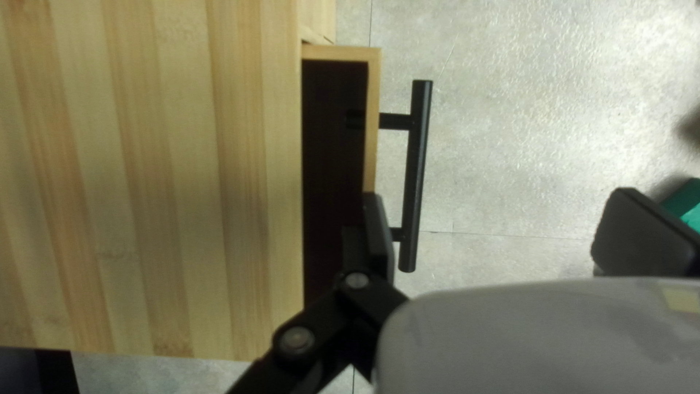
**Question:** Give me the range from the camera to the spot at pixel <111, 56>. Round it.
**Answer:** Maybe 16 centimeters.

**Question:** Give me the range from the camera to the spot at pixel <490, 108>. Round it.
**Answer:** Maybe 31 centimeters.

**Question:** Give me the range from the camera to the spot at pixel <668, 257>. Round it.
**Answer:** Maybe 12 centimeters.

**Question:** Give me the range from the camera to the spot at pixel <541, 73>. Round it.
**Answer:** Maybe 30 centimeters.

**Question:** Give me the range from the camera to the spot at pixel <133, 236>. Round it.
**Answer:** Maybe 19 centimeters.

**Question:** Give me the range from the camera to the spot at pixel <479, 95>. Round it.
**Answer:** Maybe 31 centimeters.

